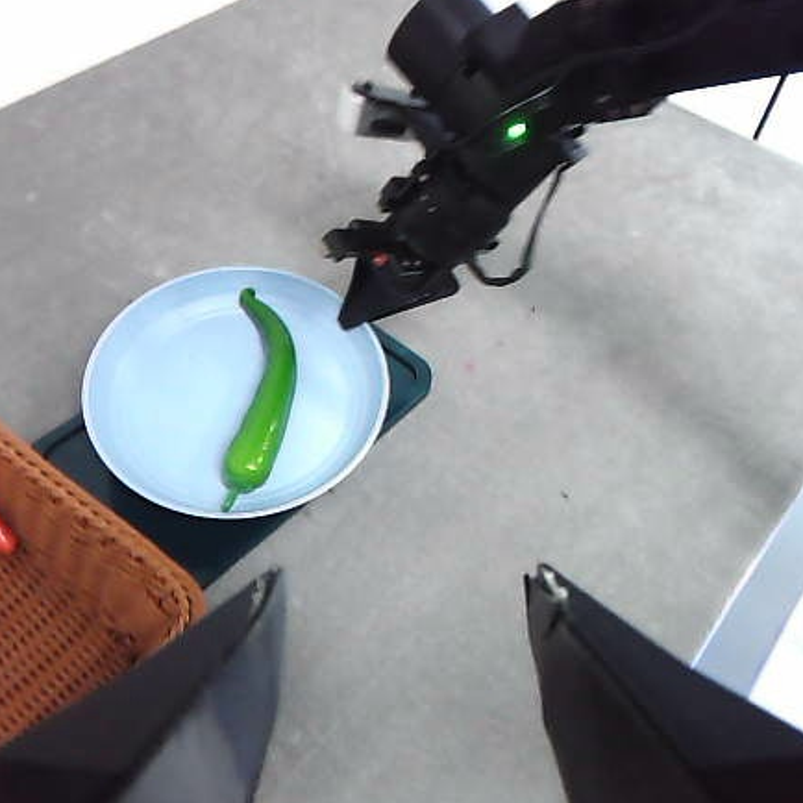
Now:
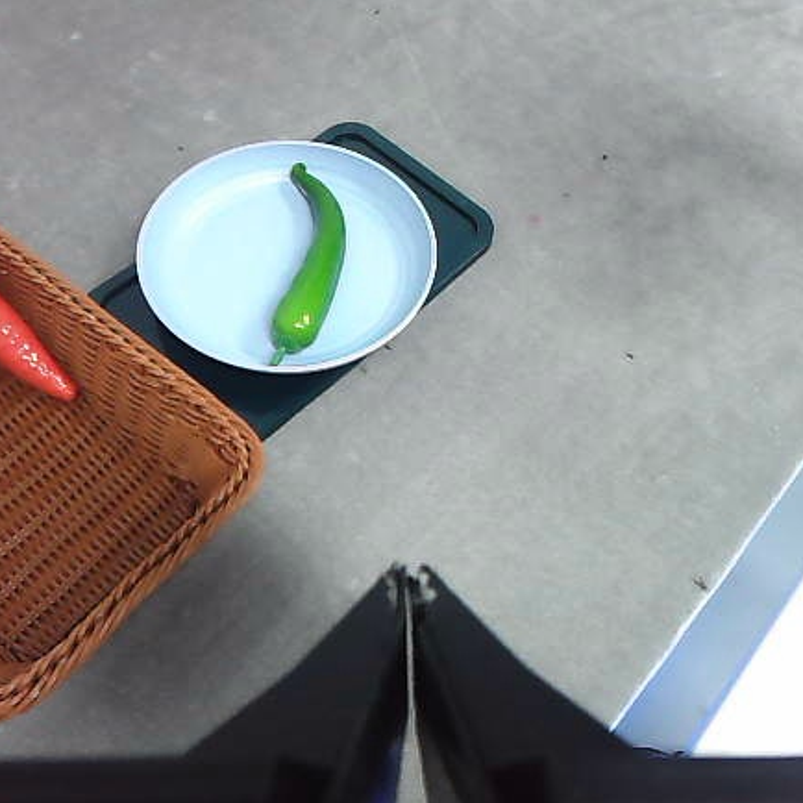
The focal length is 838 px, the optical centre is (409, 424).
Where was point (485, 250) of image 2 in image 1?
[424, 396]
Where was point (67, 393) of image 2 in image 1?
[6, 546]
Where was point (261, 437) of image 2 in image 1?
[203, 586]
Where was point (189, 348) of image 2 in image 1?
[136, 496]
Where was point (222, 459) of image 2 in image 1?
[163, 612]
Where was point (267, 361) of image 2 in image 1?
[218, 504]
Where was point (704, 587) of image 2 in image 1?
hidden
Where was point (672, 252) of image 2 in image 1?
[599, 396]
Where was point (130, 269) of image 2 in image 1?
[77, 417]
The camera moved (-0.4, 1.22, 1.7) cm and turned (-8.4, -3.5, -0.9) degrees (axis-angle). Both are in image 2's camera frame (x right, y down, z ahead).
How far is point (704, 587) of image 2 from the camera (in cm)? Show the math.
In image 1: hidden, so can't triangulate
Estimated depth ≈ 49.5 cm
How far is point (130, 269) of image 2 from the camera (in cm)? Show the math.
In image 1: (77, 417)
Lens distortion: small
Without the rotation = (77, 417) rotated by (8.4, 3.5, 0.9) degrees = (132, 290)
Shift in y = 290 - 269 = 21 px
Pixels from centre = 290 - 424 = -134 px
Depth = (focal length * move down - pixels from centre * move ahead) / shift = (838 * 1.22 - (-134) * 1.7) / 21 = (1022.36 - (-227.8)) / 21 = 1250.16 / 21 = 59.5 cm
